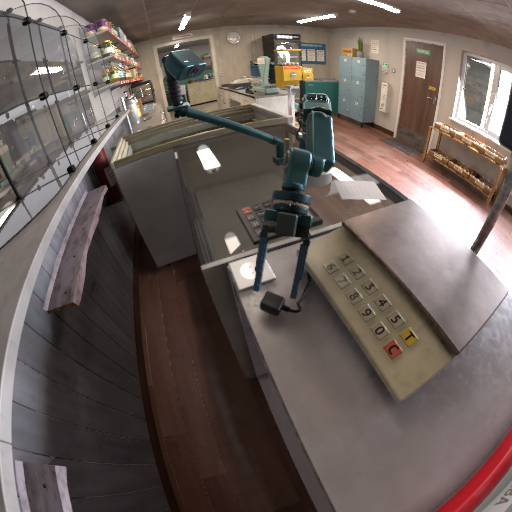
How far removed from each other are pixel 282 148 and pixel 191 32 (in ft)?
16.34

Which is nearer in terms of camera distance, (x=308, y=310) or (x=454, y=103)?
(x=308, y=310)

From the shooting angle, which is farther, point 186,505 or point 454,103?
point 454,103

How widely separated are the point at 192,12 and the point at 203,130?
2.21 meters

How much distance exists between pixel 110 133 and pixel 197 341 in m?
1.30

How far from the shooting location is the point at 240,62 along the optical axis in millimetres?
4045

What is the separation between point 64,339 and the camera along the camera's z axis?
0.66 metres

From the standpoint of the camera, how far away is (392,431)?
0.28m

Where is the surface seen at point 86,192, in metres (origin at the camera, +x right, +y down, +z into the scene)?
(-1.004, -0.376, 1.171)

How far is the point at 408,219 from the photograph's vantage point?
1.650 feet

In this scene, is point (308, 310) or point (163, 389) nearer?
point (308, 310)

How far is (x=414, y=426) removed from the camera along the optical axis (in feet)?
0.90

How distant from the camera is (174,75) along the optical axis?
1.368ft

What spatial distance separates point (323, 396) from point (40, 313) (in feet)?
2.80

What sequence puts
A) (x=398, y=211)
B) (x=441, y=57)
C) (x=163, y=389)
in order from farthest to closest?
(x=441, y=57), (x=163, y=389), (x=398, y=211)

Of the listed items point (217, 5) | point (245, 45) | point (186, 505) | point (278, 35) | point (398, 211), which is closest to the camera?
point (398, 211)

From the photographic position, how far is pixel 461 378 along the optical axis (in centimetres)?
30.8

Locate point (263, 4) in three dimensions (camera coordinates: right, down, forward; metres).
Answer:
(0.099, -3.315, 1.989)

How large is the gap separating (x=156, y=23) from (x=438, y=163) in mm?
4858

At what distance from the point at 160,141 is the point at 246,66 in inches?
158.21

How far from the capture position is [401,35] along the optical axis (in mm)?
2446

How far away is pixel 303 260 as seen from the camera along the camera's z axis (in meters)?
0.42

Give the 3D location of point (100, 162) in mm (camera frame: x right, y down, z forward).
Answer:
(-1002, -602, 1272)
